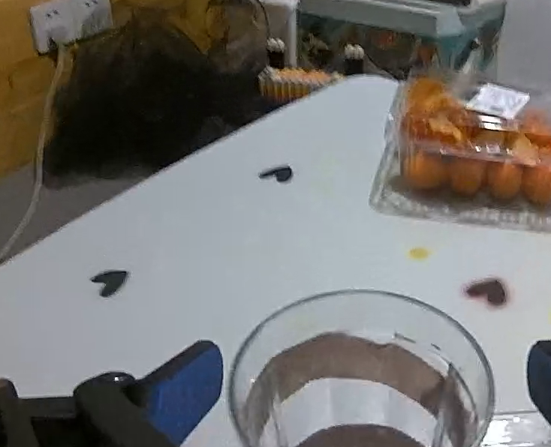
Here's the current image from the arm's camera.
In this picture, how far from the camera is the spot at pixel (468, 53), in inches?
Around 39.9 inches

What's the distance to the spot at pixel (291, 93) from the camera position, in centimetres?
Around 103.8 centimetres

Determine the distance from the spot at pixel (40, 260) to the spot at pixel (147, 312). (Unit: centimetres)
Around 12.0 centimetres

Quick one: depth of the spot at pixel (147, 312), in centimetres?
Around 36.9 centimetres

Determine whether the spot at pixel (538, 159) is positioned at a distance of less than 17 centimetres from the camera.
No

